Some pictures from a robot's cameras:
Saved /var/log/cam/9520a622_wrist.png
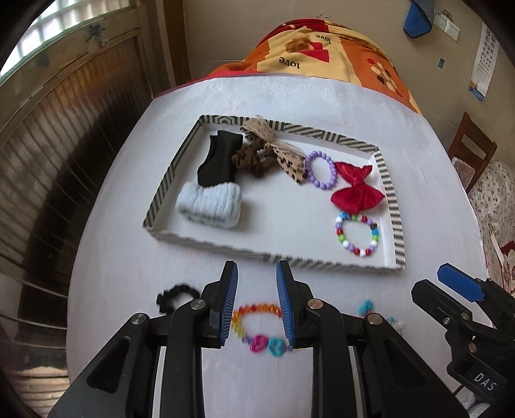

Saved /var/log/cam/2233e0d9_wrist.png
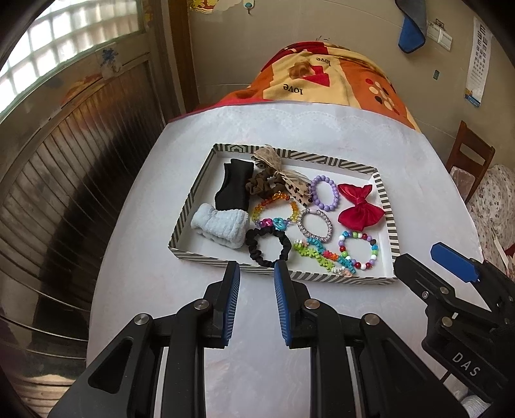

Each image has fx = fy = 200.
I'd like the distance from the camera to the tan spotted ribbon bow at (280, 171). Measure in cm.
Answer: Roughly 33.2 cm.
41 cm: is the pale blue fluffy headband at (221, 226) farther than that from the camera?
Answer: No.
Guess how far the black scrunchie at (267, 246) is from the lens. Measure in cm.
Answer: Roughly 28.5 cm.
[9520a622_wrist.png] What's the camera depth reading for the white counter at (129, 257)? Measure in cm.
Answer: Roughly 22.1 cm.
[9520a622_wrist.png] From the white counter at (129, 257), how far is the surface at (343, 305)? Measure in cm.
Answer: Roughly 28.3 cm.
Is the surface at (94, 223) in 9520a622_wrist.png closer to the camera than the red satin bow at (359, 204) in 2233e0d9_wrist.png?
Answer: Yes.
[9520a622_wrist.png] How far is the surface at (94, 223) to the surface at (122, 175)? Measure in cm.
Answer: Roughly 9.7 cm.
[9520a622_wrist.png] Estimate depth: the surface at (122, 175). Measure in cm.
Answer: Roughly 28.4 cm.
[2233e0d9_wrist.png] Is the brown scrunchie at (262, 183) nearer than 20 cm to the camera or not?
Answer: No.
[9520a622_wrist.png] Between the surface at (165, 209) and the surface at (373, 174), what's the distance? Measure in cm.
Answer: Roughly 34.7 cm.
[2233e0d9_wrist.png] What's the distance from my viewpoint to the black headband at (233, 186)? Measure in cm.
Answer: Roughly 30.7 cm.
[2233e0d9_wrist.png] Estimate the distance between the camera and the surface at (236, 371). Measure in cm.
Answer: Roughly 18.8 cm.
